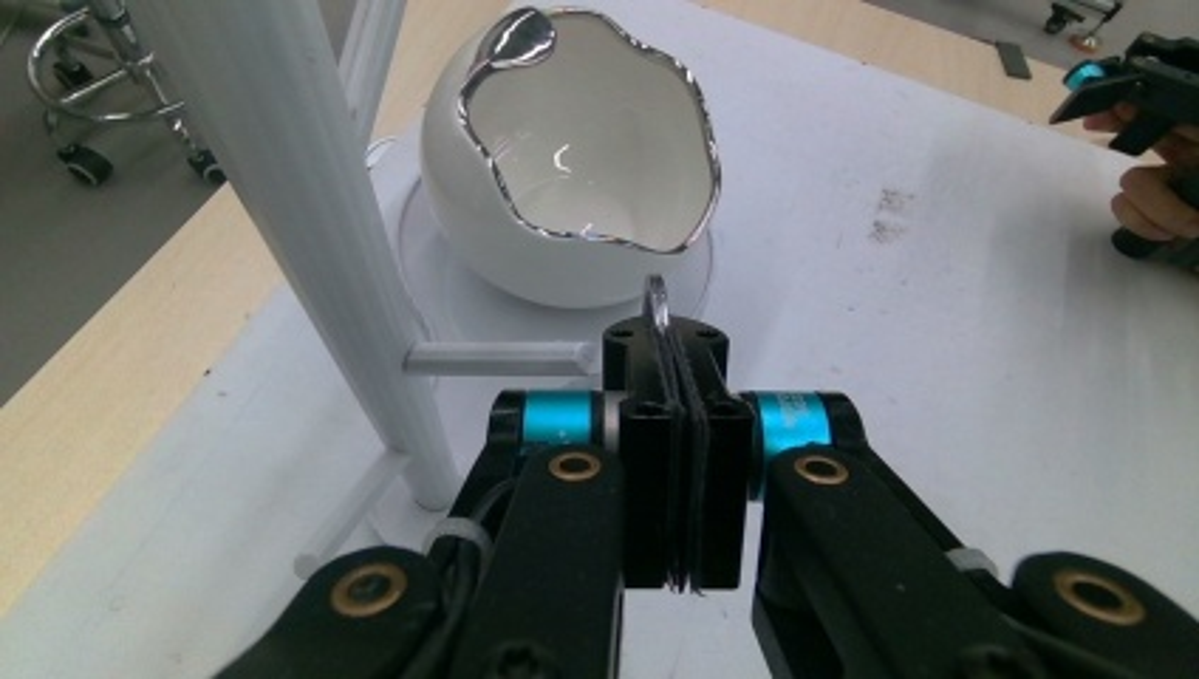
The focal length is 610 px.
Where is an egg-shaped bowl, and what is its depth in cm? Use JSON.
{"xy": [589, 157], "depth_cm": 31.6}
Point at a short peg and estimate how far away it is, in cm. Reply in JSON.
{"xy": [496, 357], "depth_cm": 12.8}
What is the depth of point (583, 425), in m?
0.089
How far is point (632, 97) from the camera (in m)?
0.302
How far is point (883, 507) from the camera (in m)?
0.064
